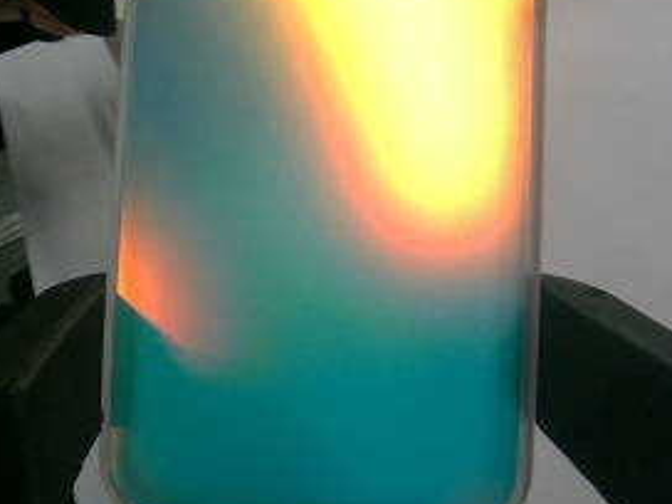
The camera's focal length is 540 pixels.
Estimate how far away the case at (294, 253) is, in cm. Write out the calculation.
Actual size ≈ 6.3 cm
Edges: (119, 248), (536, 261)
Size in pixels = √((536 - 119)² + (261 - 248)²) = 417 px
Depth = focal length × actual size / size in pixels = 540 × 6.3 / 417 = 8.2 cm
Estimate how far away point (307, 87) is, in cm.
8.0
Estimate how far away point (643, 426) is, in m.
0.07
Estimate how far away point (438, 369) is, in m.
0.08
